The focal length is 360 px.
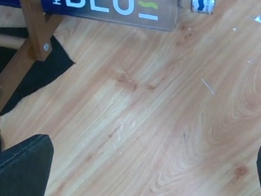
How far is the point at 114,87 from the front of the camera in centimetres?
43.1

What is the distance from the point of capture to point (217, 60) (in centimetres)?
40.3

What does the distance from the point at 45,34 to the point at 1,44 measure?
46 millimetres

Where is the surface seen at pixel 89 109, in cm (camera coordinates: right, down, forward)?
(-4.9, 1.4, 43.9)

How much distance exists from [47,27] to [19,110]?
0.467 ft

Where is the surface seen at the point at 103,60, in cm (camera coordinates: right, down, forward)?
(-3.2, -4.6, 43.3)

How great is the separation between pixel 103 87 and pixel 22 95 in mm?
102

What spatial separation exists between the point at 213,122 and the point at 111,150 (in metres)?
0.13

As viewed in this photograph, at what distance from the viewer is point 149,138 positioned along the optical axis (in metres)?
0.42

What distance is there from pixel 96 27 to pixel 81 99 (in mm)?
89

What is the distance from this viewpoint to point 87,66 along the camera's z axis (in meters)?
0.44

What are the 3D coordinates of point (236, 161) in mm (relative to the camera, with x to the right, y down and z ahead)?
(122, 73, 401)

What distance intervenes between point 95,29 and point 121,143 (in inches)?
5.54

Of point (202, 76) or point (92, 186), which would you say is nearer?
point (202, 76)

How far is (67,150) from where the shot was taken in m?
0.45

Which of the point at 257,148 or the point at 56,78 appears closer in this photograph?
the point at 257,148

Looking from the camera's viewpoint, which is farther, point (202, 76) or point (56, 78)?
point (56, 78)

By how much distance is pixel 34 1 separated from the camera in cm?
32.0

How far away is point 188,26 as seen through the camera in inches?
16.11

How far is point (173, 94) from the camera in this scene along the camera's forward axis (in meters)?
0.41

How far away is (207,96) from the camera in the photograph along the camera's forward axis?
407 mm
